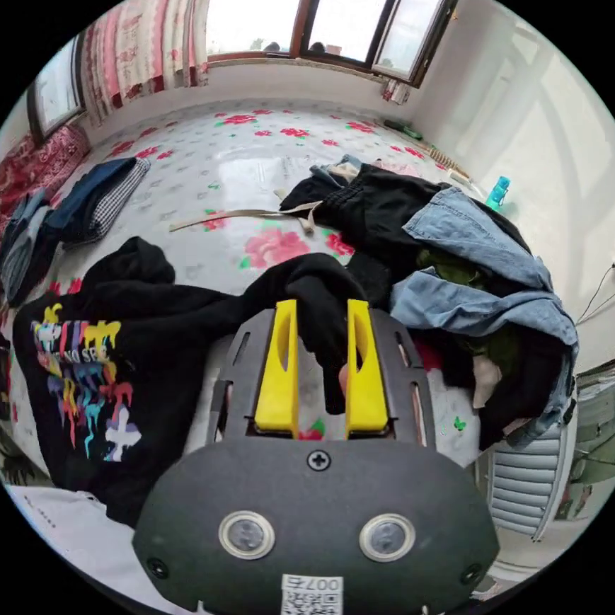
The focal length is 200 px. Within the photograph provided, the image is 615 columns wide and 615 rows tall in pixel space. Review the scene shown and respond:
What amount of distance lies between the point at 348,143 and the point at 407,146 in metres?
0.677

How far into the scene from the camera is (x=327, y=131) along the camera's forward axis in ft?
3.253

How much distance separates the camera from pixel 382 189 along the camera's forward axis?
0.520m

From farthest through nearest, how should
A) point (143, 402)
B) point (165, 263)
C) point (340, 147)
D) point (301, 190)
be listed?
point (340, 147), point (301, 190), point (165, 263), point (143, 402)

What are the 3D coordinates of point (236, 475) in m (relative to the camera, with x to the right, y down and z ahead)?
(-0.019, 0.046, 0.040)

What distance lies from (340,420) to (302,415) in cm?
8.0

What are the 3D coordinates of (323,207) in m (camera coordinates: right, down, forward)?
(0.049, -0.313, 0.572)

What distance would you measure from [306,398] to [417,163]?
1.552 m

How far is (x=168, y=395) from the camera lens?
0.304m

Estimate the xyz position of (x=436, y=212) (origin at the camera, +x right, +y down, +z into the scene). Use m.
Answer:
(0.366, -0.268, 0.455)

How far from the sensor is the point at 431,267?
0.433 metres

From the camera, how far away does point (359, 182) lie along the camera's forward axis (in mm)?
548

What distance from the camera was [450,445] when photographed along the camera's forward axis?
363 millimetres

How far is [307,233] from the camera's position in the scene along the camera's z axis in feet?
1.853

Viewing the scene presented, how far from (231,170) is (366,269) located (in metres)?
0.672

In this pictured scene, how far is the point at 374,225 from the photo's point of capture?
1.639ft

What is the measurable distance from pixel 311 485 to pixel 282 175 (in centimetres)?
86.4

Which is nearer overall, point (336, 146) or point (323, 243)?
point (323, 243)

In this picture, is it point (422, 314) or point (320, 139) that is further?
point (320, 139)

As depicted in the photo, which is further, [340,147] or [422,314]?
[340,147]

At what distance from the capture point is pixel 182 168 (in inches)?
25.25

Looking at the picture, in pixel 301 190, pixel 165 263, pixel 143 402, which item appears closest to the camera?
pixel 143 402

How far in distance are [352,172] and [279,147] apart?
454 millimetres
